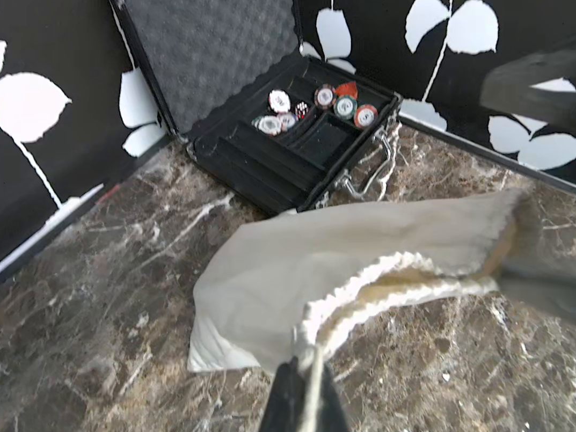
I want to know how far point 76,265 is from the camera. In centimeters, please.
I'd say 46.5 cm.

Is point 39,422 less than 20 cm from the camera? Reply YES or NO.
NO.

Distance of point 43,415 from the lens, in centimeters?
Depth: 38.0 cm.

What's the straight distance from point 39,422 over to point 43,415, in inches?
~0.2 in

